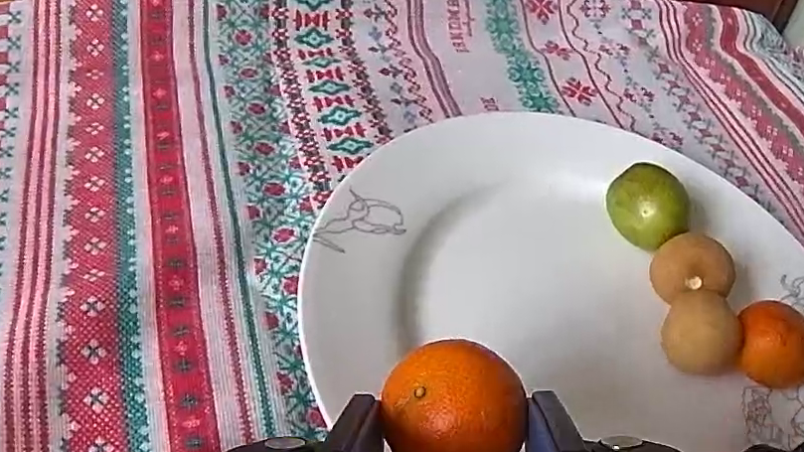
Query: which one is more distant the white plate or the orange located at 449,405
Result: the white plate
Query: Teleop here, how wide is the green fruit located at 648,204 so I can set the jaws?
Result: about 29 millimeters
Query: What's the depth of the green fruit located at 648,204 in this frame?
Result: about 257 millimeters
